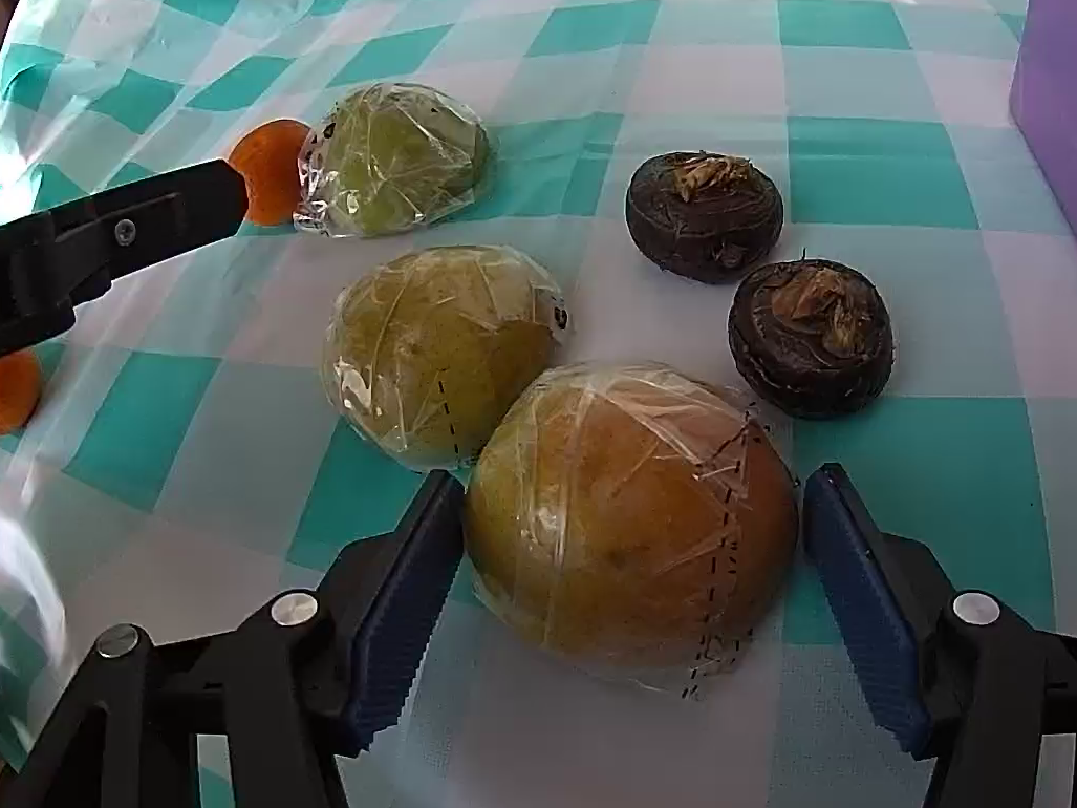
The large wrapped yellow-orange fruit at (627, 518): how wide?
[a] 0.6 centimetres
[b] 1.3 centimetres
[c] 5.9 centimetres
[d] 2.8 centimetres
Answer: c
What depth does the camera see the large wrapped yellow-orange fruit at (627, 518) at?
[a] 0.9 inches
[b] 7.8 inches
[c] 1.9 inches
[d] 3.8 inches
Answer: d
